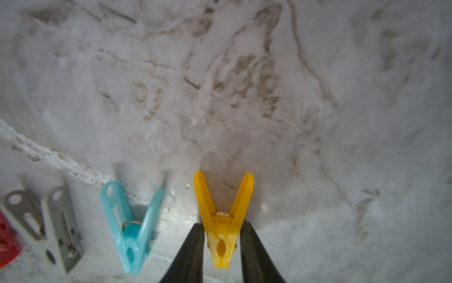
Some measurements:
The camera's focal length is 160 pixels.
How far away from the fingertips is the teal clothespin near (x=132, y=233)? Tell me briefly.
roughly 5.2 centimeters
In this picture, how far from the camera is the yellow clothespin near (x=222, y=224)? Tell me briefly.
Looks like 8.5 centimeters.
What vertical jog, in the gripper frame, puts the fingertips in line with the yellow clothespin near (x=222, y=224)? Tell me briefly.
Target offset 1.2 centimeters up.
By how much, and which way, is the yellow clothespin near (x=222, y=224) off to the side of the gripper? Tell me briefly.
Probably 0.1 centimeters left.
